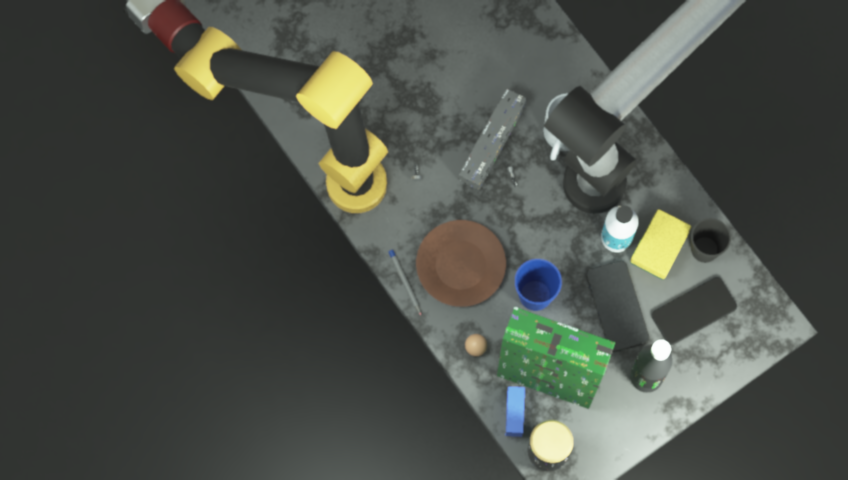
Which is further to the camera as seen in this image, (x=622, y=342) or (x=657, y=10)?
(x=657, y=10)

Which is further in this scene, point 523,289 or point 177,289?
point 177,289

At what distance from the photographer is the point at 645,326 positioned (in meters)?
3.435

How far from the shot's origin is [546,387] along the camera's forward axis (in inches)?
132.17

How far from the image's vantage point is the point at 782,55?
452.9cm

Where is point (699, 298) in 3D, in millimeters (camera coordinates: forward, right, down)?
(3448, 501, 106)

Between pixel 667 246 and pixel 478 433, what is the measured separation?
994 millimetres

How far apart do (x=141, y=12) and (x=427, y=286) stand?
71.0 centimetres

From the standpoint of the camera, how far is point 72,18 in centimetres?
456.4

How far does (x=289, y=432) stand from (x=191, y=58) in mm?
1322

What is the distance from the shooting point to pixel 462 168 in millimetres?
3488

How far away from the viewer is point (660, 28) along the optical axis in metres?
3.063

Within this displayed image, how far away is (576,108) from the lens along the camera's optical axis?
117.20 inches

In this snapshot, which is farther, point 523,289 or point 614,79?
point 523,289

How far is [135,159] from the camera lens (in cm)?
446.8

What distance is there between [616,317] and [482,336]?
0.813 feet

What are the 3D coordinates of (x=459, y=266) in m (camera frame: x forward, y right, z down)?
(3.471, 0.065, 0.049)
